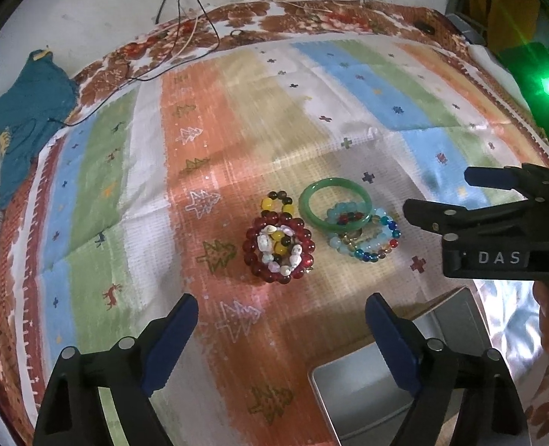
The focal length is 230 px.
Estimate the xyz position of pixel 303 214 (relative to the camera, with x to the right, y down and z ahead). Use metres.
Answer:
(0.031, -0.009, 0.244)

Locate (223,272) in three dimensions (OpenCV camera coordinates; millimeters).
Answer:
(-50, 48, 218)

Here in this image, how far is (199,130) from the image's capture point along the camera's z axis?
1.038 ft

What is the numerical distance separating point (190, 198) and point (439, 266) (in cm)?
29.3

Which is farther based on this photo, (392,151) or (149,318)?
(392,151)

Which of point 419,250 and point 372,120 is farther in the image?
point 372,120

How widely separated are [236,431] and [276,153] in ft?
0.994

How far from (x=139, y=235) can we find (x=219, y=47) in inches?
20.98

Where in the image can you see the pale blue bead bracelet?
[344, 214]

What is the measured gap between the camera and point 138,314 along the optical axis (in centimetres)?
20.0

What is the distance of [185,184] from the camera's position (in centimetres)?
26.9

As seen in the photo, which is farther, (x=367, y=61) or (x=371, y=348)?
(x=367, y=61)

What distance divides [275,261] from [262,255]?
0.56 inches

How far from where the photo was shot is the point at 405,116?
1.023 ft

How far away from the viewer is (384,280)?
0.682ft

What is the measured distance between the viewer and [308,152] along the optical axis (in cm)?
27.8

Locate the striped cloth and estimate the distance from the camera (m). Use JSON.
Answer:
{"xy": [240, 110], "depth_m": 0.330}

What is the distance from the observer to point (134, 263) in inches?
8.86

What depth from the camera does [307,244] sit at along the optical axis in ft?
0.703
